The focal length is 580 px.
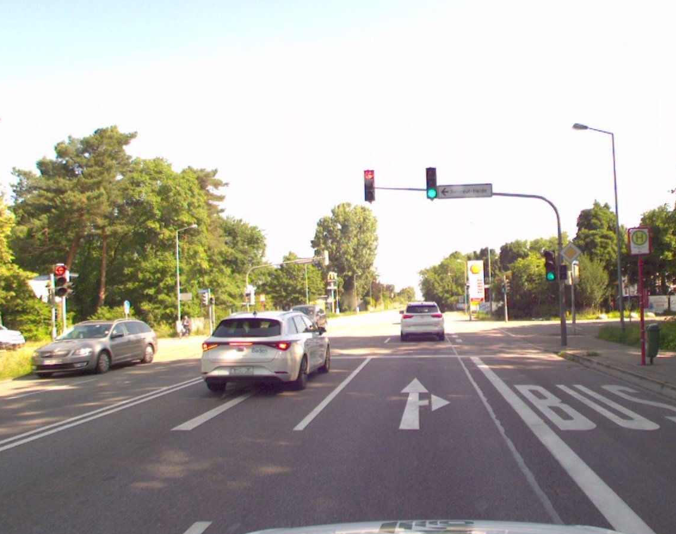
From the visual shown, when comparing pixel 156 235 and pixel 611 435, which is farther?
pixel 156 235

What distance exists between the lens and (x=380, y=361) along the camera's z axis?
15343 millimetres

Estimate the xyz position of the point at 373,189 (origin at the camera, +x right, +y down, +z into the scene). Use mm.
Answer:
(1446, -2714, 20963)

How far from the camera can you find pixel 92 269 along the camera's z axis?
54.1 m

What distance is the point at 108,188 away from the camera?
1913 inches

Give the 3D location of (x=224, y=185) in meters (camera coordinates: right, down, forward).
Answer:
(-10.80, -7.92, 60.83)

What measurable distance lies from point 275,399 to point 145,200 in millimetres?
42381

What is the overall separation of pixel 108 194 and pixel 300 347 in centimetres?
4224

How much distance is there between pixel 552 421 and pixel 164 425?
4988mm

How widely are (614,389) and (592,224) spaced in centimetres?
4369

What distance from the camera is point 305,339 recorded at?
435 inches

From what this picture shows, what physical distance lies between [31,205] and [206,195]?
49.5ft

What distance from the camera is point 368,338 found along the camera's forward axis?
2581cm

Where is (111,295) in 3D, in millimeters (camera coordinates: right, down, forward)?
(-20221, 2729, 56744)

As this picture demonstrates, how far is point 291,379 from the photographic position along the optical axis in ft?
33.8

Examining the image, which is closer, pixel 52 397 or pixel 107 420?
pixel 107 420

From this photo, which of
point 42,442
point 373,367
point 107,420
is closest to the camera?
point 42,442

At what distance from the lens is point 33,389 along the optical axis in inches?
526

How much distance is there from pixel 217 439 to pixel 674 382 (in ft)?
24.4

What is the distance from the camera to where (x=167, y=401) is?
31.8ft

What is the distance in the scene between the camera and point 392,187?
21233 millimetres

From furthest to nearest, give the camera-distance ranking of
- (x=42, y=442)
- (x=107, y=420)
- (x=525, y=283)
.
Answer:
(x=525, y=283)
(x=107, y=420)
(x=42, y=442)

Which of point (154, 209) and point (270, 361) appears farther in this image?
point (154, 209)
